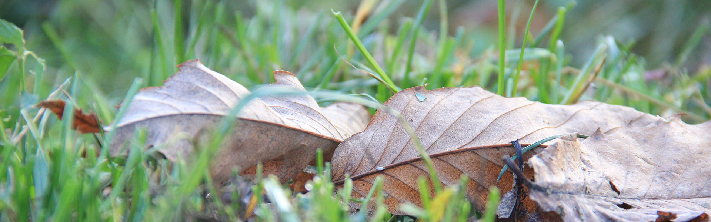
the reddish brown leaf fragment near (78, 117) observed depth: 16.6 cm
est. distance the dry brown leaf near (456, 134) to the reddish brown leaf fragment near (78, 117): 12.5 cm
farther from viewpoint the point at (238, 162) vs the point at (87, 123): the point at (87, 123)
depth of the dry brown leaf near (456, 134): 14.9 cm
